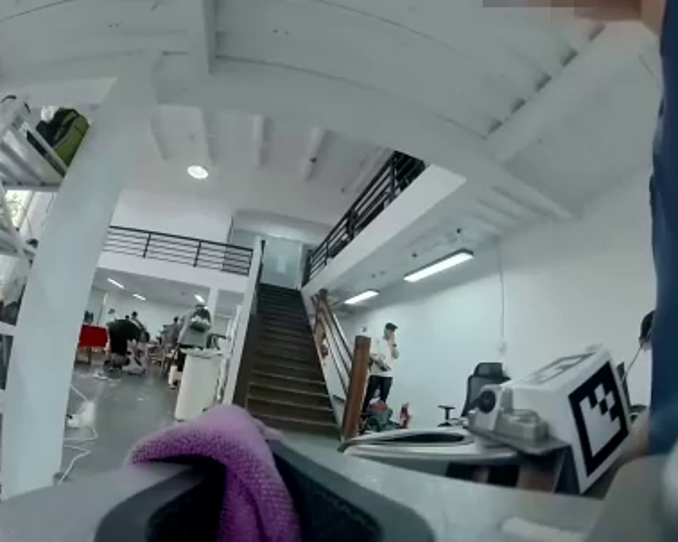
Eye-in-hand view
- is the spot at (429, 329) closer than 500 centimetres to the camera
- yes
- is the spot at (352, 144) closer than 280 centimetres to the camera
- no
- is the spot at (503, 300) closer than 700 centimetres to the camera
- yes
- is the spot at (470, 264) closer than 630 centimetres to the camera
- yes
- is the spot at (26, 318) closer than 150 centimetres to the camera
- yes
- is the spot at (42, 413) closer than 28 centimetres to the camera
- no
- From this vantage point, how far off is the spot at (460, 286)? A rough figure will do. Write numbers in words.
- three hundred seventy centimetres
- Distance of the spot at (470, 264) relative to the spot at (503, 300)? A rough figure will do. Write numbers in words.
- seventy-two centimetres
